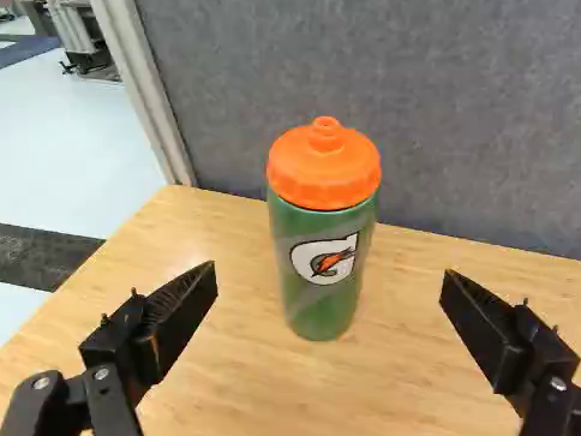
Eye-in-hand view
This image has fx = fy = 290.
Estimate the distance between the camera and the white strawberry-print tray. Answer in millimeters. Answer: Not in the image
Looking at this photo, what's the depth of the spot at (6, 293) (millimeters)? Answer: 1225mm
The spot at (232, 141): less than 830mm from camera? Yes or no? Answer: Yes
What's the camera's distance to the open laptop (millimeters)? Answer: Not visible
